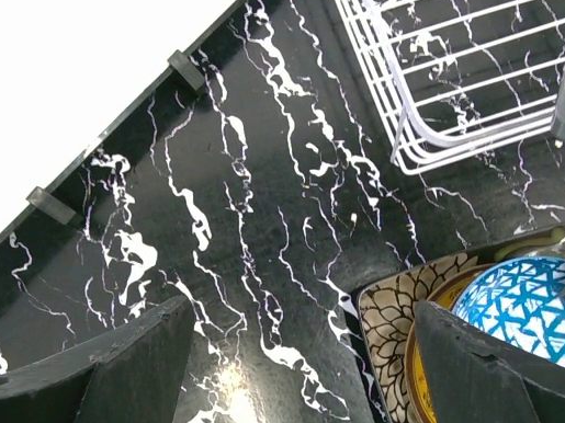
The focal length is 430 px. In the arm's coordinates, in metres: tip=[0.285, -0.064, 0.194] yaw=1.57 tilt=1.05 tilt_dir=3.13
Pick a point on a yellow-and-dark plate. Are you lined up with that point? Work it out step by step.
Yellow-and-dark plate: at (447, 293)
Where the gripper would land, going straight down: (302, 322)
Gap right in the image ≈ 0.107 m
Gap up in the image ≈ 0.022 m
Image right, in the arm's axes = (cos(yaw), sin(yaw)) = (cos(1.57), sin(1.57)) = (0.001, 1.000)
Image up, in the arm's axes = (-sin(yaw), cos(yaw)) = (-1.000, 0.001)
Move = gap right × image right + gap up × image up = 0.107 × (0.001, 1.000) + 0.022 × (-1.000, 0.001) = (-0.022, 0.107) m
Target = tip + move = (0.285, -0.064) + (-0.022, 0.107) = (0.263, 0.043) m
Length of the move = √((-0.022)² + 0.107²) = 0.109 m
Lined up (within 0.02 m)? 0.109 ≥ 0.02, so no
